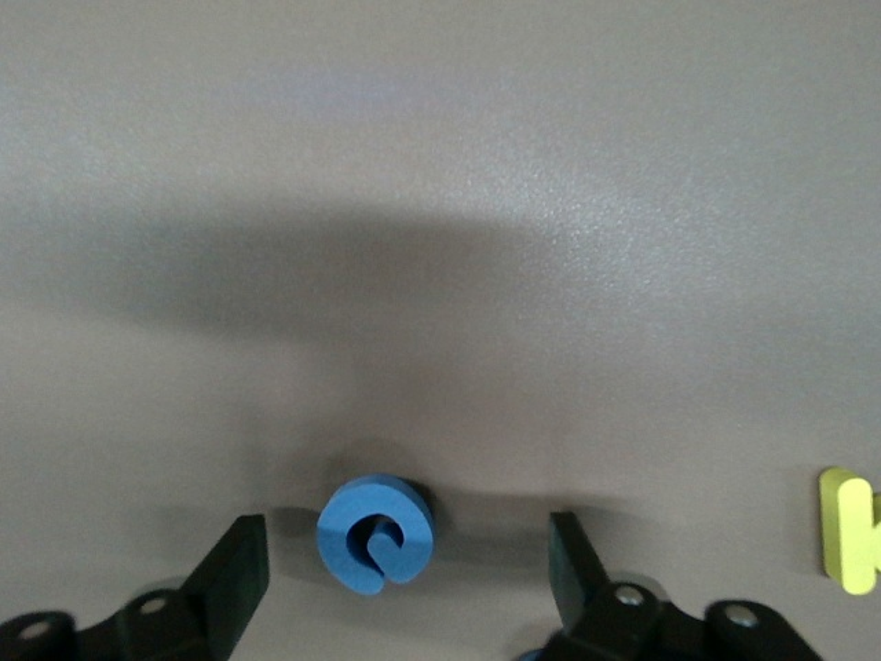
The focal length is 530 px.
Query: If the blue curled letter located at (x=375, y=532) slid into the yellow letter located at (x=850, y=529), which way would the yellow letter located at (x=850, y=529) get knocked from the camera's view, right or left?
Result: Right.
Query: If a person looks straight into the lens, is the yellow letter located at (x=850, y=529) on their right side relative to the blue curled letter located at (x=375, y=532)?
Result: No.
